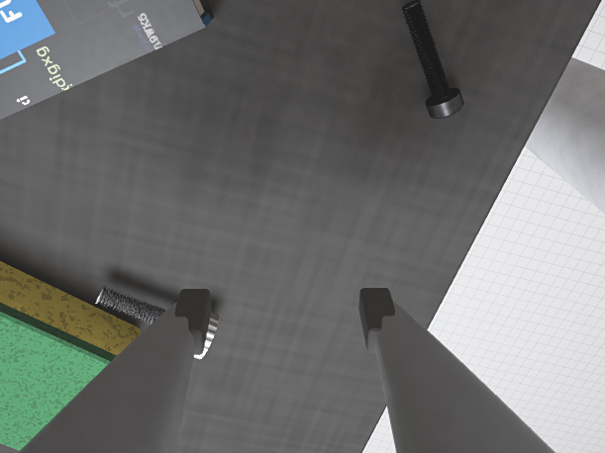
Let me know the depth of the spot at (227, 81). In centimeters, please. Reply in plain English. It's roughly 17.0 centimeters from the lens.
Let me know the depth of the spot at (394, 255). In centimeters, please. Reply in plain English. It's roughly 20.5 centimeters from the lens.
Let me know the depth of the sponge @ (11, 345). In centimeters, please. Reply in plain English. It's roughly 18.6 centimeters from the lens.
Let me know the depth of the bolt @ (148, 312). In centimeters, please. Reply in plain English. It's roughly 20.0 centimeters from the lens.
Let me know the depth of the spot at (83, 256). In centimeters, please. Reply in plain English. It's roughly 20.0 centimeters from the lens.
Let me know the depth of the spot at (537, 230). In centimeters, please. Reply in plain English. It's roughly 115.0 centimeters from the lens.
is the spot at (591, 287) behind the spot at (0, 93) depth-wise Yes
